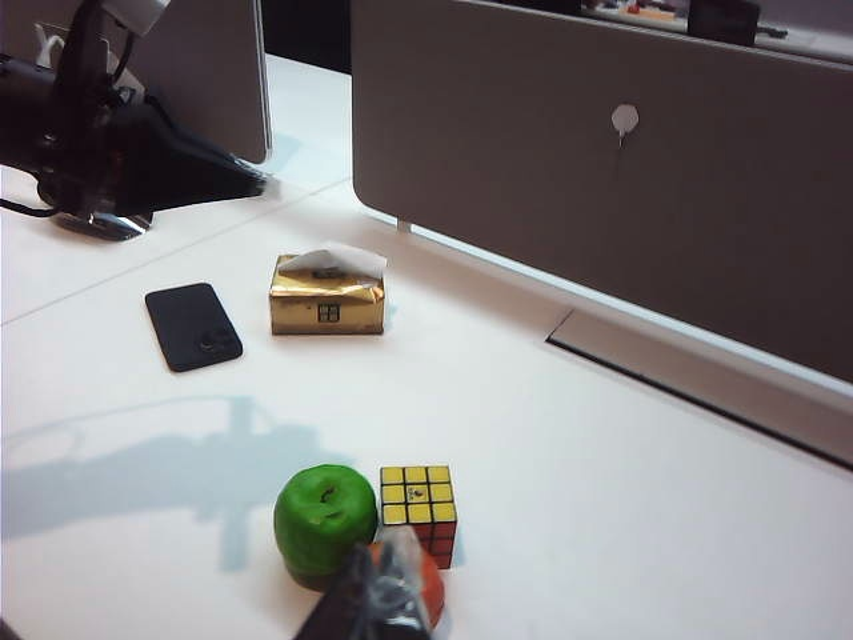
Should the hand be moved left or right to match up with the apple at (x=324, y=514)?
left
How far does the hand need to go straight ahead to be even with the apple at (x=324, y=514)?
0.239 m
if the hand moves 0.2 m straight ahead, does it still fall short of the cube at (x=416, y=494)
yes
